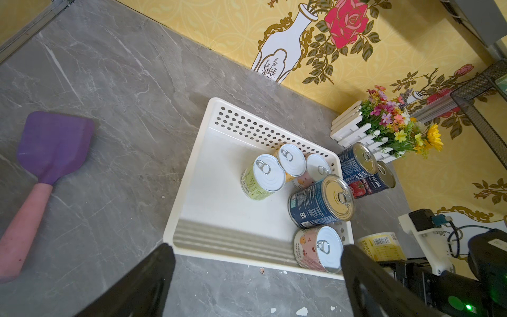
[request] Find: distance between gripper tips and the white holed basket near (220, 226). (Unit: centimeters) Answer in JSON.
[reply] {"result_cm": 25.3}
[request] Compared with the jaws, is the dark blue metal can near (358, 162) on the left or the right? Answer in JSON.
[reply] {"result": "right"}
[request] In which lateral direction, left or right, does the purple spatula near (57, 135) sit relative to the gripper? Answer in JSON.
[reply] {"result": "left"}
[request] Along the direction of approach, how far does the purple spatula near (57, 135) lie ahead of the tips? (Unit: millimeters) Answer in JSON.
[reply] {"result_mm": 185}
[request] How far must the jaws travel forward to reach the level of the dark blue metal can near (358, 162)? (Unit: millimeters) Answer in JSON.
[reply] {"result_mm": 317}
